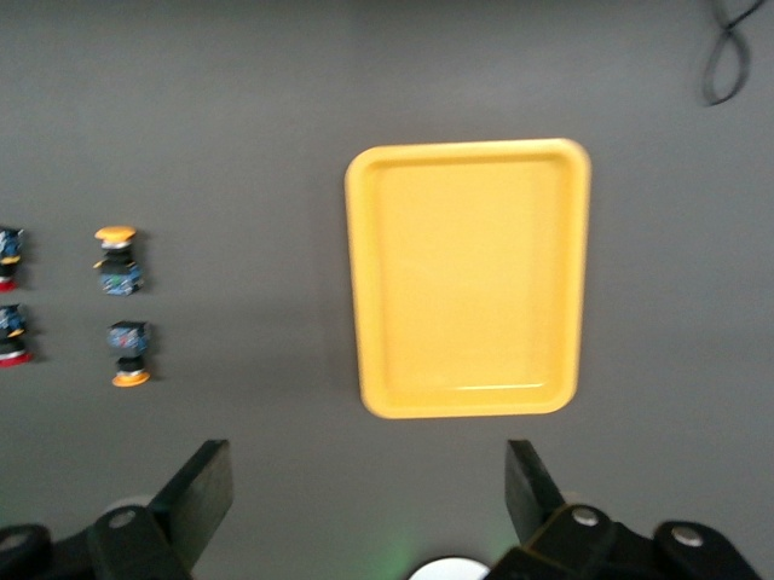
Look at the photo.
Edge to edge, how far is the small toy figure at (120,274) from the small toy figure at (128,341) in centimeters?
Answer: 4.1 cm
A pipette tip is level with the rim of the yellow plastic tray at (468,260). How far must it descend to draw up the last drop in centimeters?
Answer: 2.6 cm
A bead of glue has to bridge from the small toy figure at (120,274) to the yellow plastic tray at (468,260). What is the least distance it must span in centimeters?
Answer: 25.8 cm
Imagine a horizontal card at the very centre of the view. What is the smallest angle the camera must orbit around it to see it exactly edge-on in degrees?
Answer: 74 deg
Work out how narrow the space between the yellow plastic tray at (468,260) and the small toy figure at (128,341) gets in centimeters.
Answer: 27.4 cm
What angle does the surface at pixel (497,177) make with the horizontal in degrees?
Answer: 1 deg
